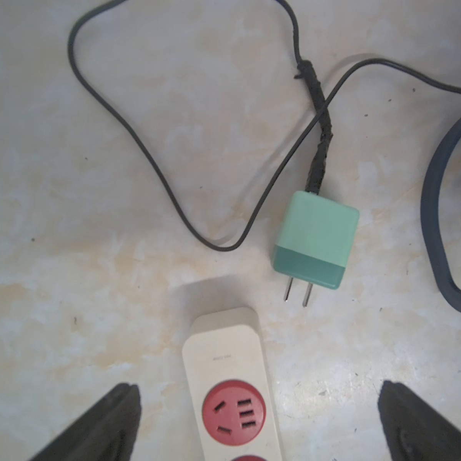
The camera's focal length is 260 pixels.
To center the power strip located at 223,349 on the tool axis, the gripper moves 1.5 cm to the left and 2.9 cm down.
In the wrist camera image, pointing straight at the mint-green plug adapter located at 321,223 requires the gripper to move up.
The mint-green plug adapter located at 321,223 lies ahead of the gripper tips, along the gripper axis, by 7.0 cm.
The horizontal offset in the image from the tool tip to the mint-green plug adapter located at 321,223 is 4.0 cm to the right.
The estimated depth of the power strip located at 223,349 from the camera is 14.6 cm.
